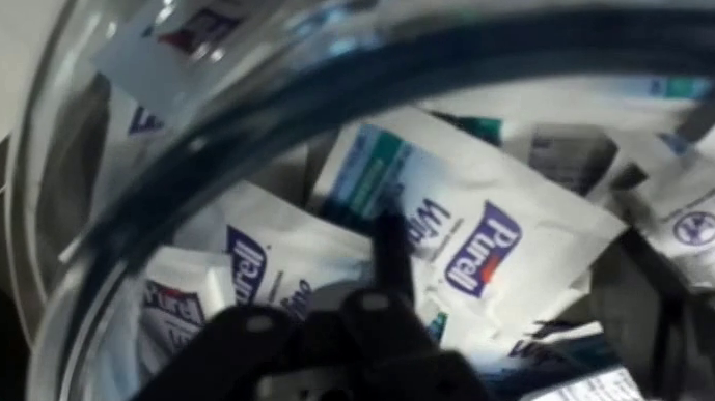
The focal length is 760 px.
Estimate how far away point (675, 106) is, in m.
0.13
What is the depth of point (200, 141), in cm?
9.2
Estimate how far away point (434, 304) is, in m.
0.17
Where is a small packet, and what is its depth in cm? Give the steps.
Location: (509, 235)
Edges: (331, 153), (565, 288)
Apparent size = √((565 − 331)² + (288 − 153)²) = 270 px
Real size ≈ 5.9 cm
Distance = focal length × real size ÷ apparent size = 760 × 5.9 ÷ 270 = 16.6 cm
